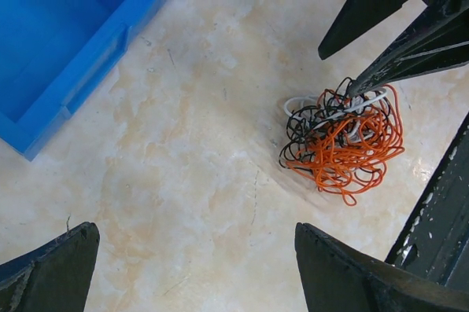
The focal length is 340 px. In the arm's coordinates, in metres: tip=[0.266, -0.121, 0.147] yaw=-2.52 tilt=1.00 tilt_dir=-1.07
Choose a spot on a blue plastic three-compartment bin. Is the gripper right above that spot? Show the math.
Blue plastic three-compartment bin: at (9, 59)
Spot straight below the gripper: (163, 231)
Offset right in the image ≈ -0.123 m
Offset up in the image ≈ 0.131 m
Image right, in the arm's axes = (cos(yaw), sin(yaw)) = (cos(-2.52), sin(-2.52)) = (-0.813, -0.582)
Image up, in the arm's axes = (-sin(yaw), cos(yaw)) = (0.582, -0.813)
Move = offset right × image right + offset up × image up = -0.123 × (-0.813, -0.582) + 0.131 × (0.582, -0.813) = (0.176, -0.035) m
Target = tip + move = (0.266, -0.121) + (0.176, -0.035) = (0.442, -0.156) m
Length of the move = √(0.176² + (-0.035)²) = 0.179 m
Lined up (within 0.02 m)? 0.179 ≥ 0.02, so no
